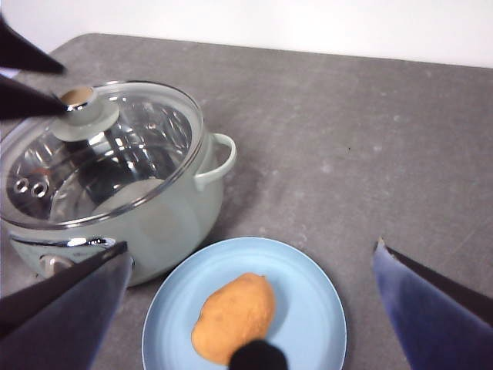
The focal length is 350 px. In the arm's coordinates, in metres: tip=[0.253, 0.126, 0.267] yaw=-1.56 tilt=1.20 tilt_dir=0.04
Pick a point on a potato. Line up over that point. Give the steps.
Potato: at (236, 314)
Going straight down, the gripper lands: below the picture
Error right in the picture ≈ -0.025 m
Error up in the picture ≈ 0.071 m
Picture right, in the arm's axes = (cos(yaw), sin(yaw)) = (cos(-1.56), sin(-1.56)) = (0.011, -1.000)
Picture up, in the arm's axes = (-sin(yaw), cos(yaw)) = (1.000, 0.011)
Move = error right · picture right + error up · picture up = -0.025 · (0.011, -1.000) + 0.071 · (1.000, 0.011) = (0.071, 0.026) m
Target = tip + move = (0.253, 0.126) + (0.071, 0.026) = (0.324, 0.152) m
Distance to move = √(0.071² + 0.026²) = 0.076 m
Lined up before moving (within 0.02 m)? 0.076 ≥ 0.02, so no
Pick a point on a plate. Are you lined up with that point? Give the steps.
Plate: at (306, 329)
Going straight down, the gripper lands: below the picture
Error right in the picture ≈ 0.042 m
Error up in the picture ≈ 0.079 m
Picture right, in the arm's axes = (cos(yaw), sin(yaw)) = (cos(-1.56), sin(-1.56)) = (0.011, -1.000)
Picture up, in the arm's axes = (-sin(yaw), cos(yaw)) = (1.000, 0.011)
Move = error right · picture right + error up · picture up = 0.042 · (0.011, -1.000) + 0.079 · (1.000, 0.011) = (0.079, -0.041) m
Target = tip + move = (0.253, 0.126) + (0.079, -0.041) = (0.332, 0.085) m
Distance to move = √(0.079² + (-0.041)²) = 0.089 m
Lined up (within 0.02 m)? 0.089 ≥ 0.02, so no
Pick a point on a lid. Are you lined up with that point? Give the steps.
Lid: at (78, 169)
Going straight down, the gripper lands: below the picture
Error right in the picture ≈ -0.239 m
Error up in the picture ≈ 0.269 m
Picture right, in the arm's axes = (cos(yaw), sin(yaw)) = (cos(-1.56), sin(-1.56)) = (0.011, -1.000)
Picture up, in the arm's axes = (-sin(yaw), cos(yaw)) = (1.000, 0.011)
Move = error right · picture right + error up · picture up = -0.239 · (0.011, -1.000) + 0.269 · (1.000, 0.011) = (0.266, 0.242) m
Target = tip + move = (0.253, 0.126) + (0.266, 0.242) = (0.519, 0.368) m
Distance to move = √(0.266² + 0.242²) = 0.360 m
Lined up (within 0.02 m)? 0.360 ≥ 0.02, so no
